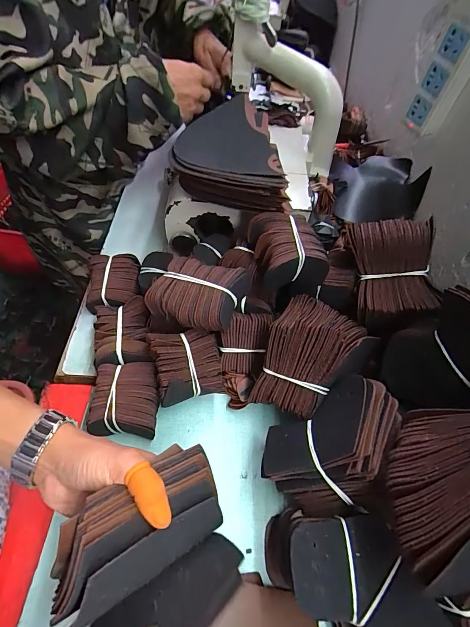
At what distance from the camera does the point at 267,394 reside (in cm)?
39.6

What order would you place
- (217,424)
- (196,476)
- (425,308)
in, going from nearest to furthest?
(196,476) < (425,308) < (217,424)

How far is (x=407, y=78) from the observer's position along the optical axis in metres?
0.618

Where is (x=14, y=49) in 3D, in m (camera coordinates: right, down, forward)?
(-0.264, -0.315, 0.399)

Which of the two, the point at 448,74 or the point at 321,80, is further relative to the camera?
the point at 321,80

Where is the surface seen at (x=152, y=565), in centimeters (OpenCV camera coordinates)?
(-5.8, 17.7, 23.4)

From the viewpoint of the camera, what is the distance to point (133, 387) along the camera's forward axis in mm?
405

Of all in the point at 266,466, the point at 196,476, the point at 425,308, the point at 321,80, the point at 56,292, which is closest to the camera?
the point at 196,476

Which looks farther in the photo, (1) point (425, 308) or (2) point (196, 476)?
(1) point (425, 308)

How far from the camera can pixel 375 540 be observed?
0.298 m

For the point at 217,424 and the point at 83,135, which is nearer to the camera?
the point at 217,424

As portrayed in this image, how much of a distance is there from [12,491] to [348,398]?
37.8cm

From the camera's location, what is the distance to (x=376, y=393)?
32.0cm

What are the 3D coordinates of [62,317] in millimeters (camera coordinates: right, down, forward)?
(-736, 15, 1427)

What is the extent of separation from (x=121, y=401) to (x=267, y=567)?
237 mm

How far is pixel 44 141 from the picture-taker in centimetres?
48.8

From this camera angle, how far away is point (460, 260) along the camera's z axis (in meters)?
0.453

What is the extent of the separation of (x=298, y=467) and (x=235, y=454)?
118 millimetres

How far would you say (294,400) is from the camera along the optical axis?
0.379 metres

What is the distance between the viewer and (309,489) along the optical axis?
329mm

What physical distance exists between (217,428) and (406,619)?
9.81 inches

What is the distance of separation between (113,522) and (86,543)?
2.0cm

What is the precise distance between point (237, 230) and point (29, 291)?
4.243 ft
